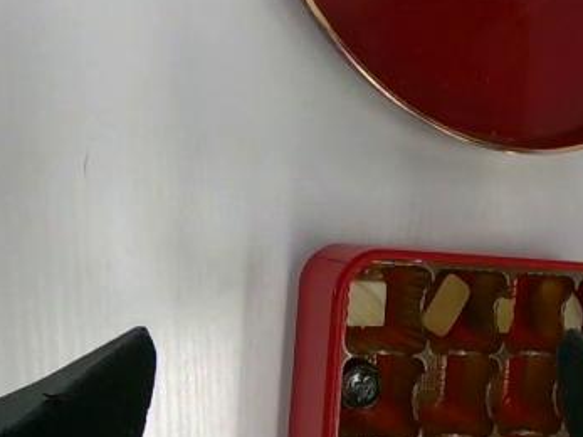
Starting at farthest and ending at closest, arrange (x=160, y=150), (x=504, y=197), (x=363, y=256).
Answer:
1. (x=504, y=197)
2. (x=160, y=150)
3. (x=363, y=256)

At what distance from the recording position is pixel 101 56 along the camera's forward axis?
311mm

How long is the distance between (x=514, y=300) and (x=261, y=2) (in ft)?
0.666

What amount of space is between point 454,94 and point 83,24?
18.6 centimetres

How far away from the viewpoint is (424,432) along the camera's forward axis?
1.099 ft

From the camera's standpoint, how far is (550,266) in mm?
314

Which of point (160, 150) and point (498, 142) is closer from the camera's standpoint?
point (160, 150)

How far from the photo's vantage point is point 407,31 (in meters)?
0.348

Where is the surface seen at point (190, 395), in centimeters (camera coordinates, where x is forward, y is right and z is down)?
(32.1, -4.8, 8.6)

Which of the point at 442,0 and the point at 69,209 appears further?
the point at 442,0

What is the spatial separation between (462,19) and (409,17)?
1.28 inches

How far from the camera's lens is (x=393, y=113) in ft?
1.150

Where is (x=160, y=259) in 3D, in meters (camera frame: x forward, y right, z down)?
(0.318, -0.060, 0.020)

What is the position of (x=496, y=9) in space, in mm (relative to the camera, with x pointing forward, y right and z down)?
(364, 114, -117)

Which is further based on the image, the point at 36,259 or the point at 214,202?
the point at 214,202

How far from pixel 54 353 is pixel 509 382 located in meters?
0.232

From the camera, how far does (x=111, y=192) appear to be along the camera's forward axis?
12.27 inches

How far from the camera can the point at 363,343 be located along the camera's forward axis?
0.327 m

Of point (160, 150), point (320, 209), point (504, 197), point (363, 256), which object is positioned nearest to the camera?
point (363, 256)

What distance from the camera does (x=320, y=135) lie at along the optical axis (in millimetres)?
339

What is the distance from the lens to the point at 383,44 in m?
0.344

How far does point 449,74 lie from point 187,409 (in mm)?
220

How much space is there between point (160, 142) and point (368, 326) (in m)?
0.134
